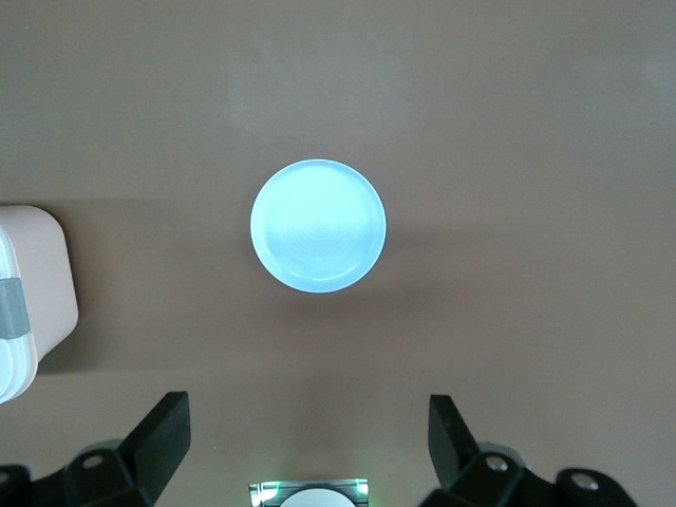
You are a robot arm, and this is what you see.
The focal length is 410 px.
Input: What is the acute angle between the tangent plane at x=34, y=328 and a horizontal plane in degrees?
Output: 74 deg
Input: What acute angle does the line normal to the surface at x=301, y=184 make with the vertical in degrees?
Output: 4 deg
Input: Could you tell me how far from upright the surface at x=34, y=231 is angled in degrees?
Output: 13 deg
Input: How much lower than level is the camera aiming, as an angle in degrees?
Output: 77 deg
